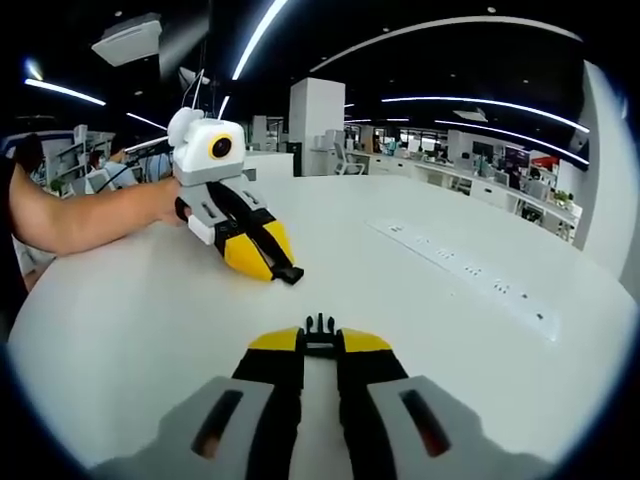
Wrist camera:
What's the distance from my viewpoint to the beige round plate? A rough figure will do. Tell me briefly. The camera can't see the beige round plate from here.
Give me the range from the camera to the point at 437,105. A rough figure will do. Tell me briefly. Estimated at 372 cm.
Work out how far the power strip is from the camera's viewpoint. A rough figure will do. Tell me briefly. Roughly 19 cm.
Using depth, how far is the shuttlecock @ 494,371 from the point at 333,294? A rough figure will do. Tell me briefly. I can't see the shuttlecock here.
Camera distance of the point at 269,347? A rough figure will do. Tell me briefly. Depth: 8 cm.
